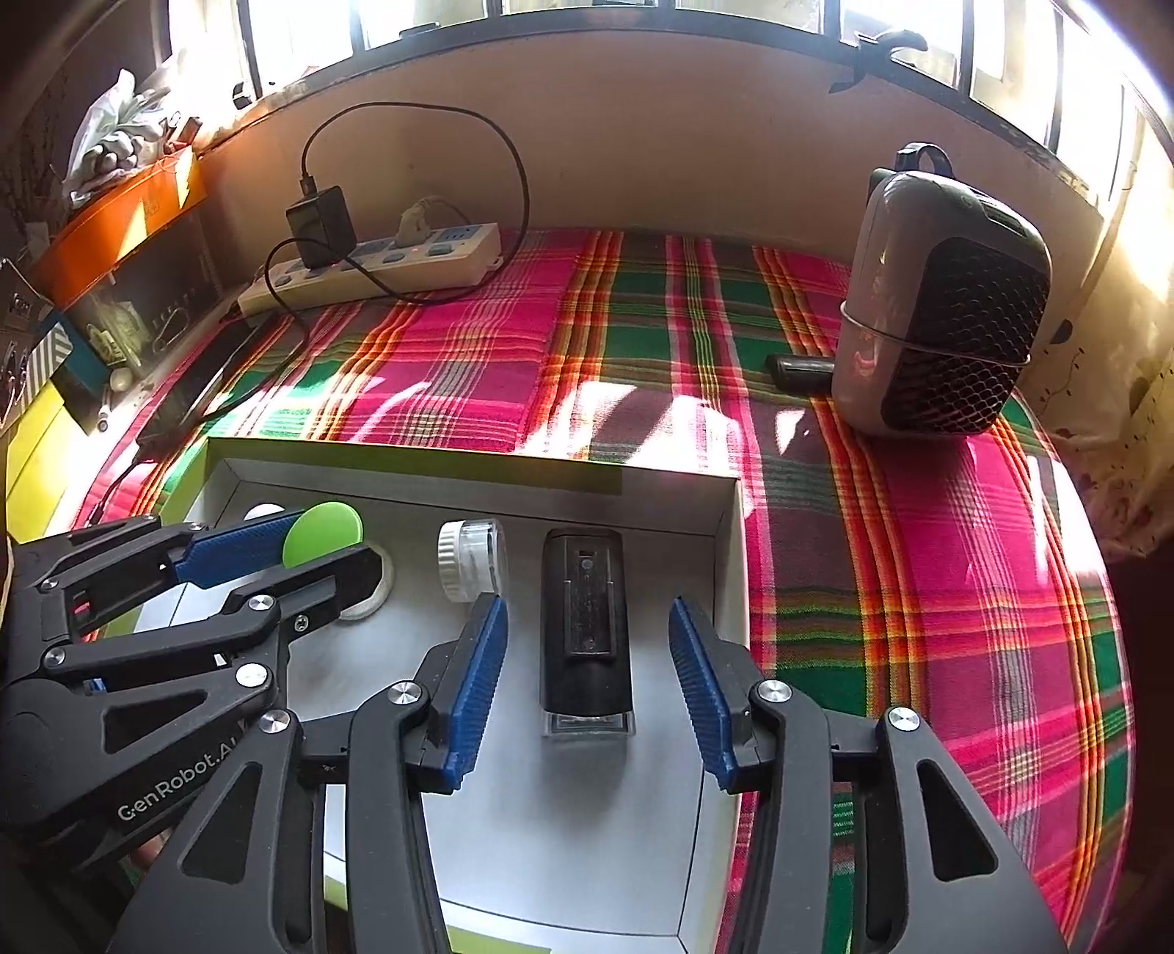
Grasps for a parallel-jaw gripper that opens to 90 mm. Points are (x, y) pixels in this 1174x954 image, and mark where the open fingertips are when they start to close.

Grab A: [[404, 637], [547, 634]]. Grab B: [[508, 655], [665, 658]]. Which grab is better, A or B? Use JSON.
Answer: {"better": "B", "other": "finger_hits_object"}

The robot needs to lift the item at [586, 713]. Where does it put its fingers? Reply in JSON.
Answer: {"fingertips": [[512, 640], [660, 636]]}

